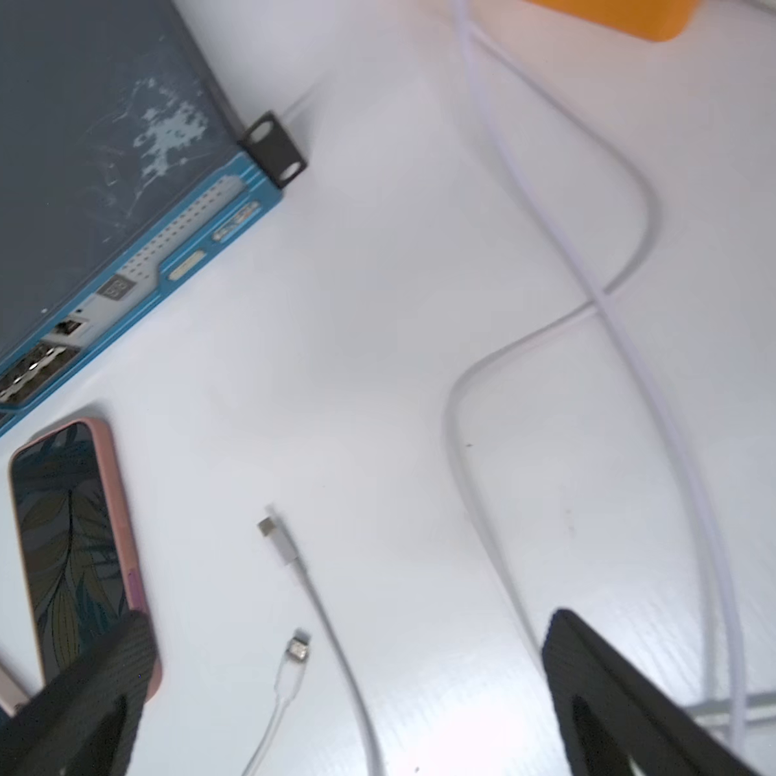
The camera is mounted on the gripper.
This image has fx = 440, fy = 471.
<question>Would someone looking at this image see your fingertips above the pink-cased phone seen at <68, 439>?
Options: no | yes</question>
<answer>no</answer>
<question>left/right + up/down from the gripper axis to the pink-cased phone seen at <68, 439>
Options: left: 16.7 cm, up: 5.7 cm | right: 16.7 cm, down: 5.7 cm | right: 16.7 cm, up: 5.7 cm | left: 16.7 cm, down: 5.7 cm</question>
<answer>left: 16.7 cm, down: 5.7 cm</answer>
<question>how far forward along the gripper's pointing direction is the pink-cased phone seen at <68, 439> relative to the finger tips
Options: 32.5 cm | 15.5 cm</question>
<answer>15.5 cm</answer>
